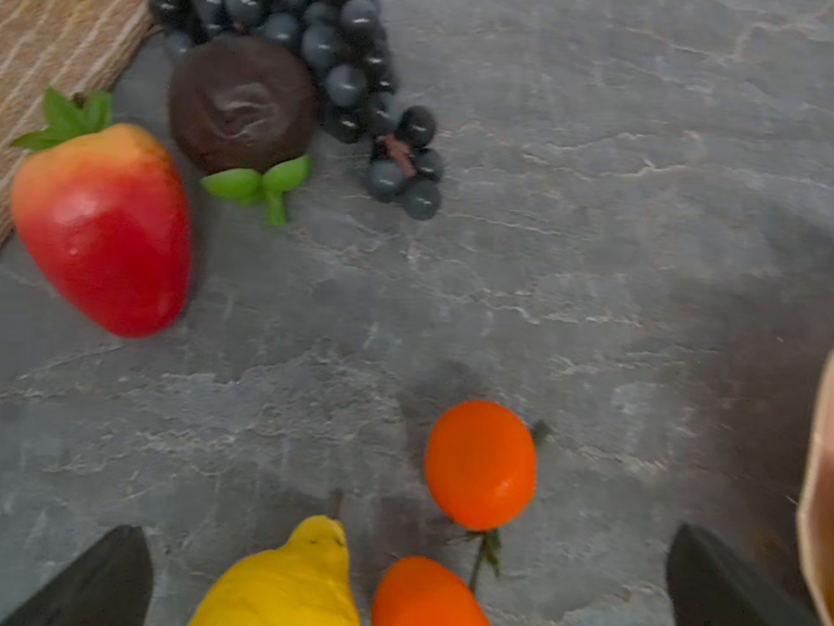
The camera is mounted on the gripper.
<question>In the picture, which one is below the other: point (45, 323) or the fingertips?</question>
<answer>The fingertips.</answer>
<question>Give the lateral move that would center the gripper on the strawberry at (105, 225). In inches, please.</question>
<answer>left: 4.2</answer>
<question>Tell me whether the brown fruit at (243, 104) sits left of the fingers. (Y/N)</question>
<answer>Y.</answer>
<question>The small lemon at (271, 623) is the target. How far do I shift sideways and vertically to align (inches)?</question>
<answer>left: 1.5 and down: 2.8</answer>
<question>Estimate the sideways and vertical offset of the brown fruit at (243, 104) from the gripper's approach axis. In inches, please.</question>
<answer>left: 2.4 and up: 1.5</answer>
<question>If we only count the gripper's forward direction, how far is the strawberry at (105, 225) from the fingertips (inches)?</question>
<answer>4.5</answer>
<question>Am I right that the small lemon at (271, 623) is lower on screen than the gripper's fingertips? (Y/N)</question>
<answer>Y.</answer>
